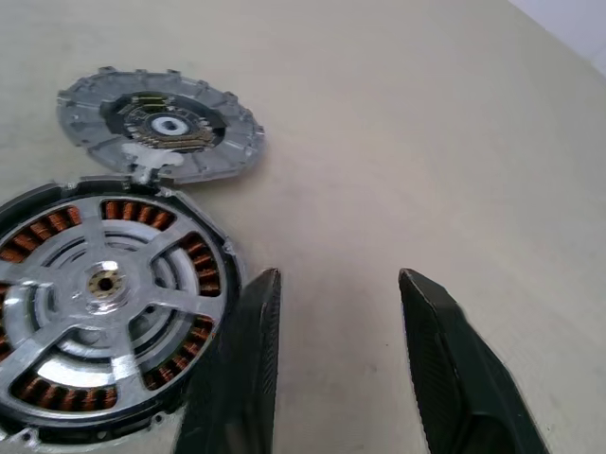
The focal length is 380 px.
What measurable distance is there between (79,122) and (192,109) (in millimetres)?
50

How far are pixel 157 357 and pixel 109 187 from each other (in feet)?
0.200

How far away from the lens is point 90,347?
0.339 ft

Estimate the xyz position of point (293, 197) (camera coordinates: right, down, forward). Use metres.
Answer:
(-0.002, -0.015, 0.181)

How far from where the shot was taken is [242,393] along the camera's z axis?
0.197 feet

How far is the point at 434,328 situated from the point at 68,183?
0.393ft

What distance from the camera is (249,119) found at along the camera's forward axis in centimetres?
18.2

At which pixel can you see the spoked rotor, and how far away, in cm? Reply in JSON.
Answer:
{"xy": [104, 285], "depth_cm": 11.4}

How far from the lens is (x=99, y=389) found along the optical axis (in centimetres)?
10.0

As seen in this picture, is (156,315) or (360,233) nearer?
(156,315)

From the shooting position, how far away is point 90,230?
118 millimetres

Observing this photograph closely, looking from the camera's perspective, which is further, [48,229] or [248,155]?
[248,155]

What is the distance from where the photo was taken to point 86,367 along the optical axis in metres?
0.102

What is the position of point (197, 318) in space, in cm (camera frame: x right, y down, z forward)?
(-3.1, 2.8, 11.7)

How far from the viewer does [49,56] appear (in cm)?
18.1

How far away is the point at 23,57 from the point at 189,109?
0.273ft

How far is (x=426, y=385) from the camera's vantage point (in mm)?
79

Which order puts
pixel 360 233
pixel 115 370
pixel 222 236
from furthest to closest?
pixel 360 233 > pixel 222 236 > pixel 115 370
